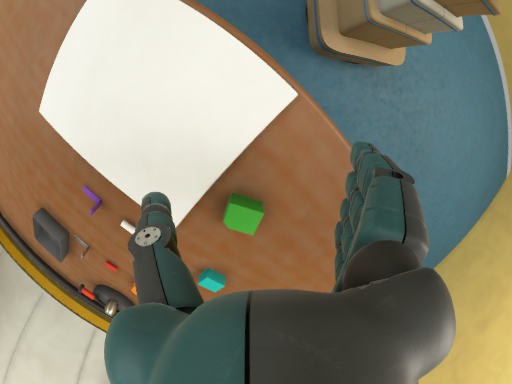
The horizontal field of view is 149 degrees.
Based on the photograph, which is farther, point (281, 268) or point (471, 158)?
point (471, 158)

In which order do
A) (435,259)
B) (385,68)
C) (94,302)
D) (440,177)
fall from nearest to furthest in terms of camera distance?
(94,302)
(385,68)
(440,177)
(435,259)

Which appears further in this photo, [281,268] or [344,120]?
[344,120]

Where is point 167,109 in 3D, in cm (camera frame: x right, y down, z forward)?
(-12.8, -11.9, 24.7)

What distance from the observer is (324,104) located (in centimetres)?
96.7

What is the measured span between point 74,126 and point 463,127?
2381mm

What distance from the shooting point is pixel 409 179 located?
8.2cm

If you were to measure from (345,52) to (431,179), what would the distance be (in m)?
1.364

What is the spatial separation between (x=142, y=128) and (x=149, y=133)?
1.5 centimetres

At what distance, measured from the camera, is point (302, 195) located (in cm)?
33.2

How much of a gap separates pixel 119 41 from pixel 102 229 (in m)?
0.393

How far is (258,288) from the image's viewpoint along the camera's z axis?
1.513ft

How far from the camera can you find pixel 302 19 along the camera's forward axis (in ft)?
2.389

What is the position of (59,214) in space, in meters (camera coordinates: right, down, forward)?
(-0.528, 0.060, 0.334)

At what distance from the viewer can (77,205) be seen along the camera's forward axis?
32.3 cm

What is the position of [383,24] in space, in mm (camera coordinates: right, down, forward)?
(436, -573, 390)

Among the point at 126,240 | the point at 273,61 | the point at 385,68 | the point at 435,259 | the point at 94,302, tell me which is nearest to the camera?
the point at 273,61

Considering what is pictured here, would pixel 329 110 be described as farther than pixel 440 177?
No

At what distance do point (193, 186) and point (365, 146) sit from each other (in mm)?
257

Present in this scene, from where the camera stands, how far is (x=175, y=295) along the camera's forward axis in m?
0.075

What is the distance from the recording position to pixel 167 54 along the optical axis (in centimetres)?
20.7

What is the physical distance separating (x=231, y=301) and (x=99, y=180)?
0.405 metres

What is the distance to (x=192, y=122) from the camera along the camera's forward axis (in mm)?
259
